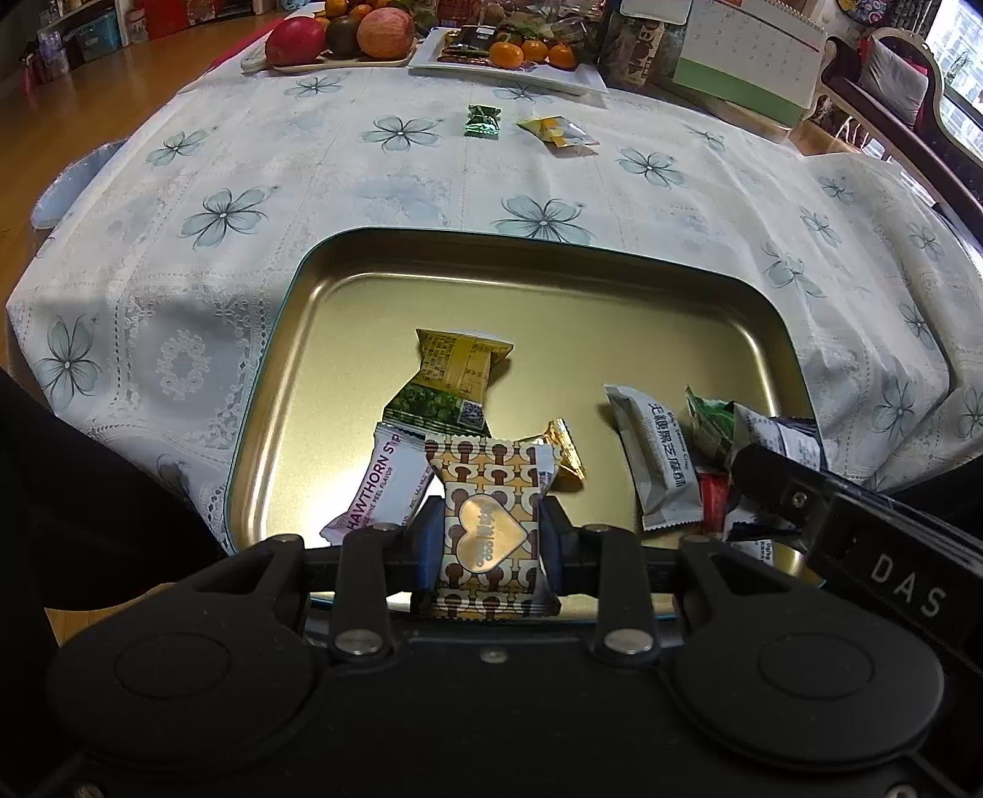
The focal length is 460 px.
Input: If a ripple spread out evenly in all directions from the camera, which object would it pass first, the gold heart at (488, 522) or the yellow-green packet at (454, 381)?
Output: the gold heart
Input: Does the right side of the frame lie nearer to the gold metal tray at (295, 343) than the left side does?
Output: no
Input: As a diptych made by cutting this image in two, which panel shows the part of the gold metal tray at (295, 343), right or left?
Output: left
